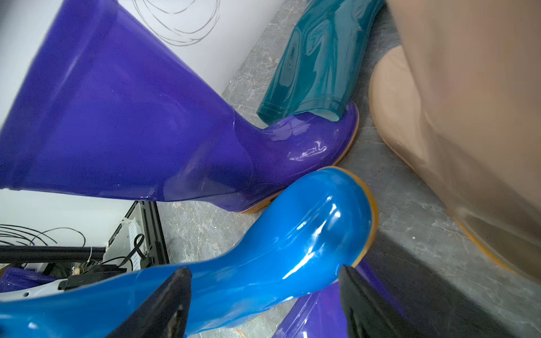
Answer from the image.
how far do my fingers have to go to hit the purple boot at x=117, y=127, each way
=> The fingertips need to go 10.9 cm left, 5.1 cm up and 7.2 cm forward.
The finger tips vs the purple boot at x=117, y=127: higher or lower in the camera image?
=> In the camera image, the finger tips appear lower than the purple boot at x=117, y=127.
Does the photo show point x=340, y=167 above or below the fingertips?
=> Point x=340, y=167 appears above the fingertips in the photo.
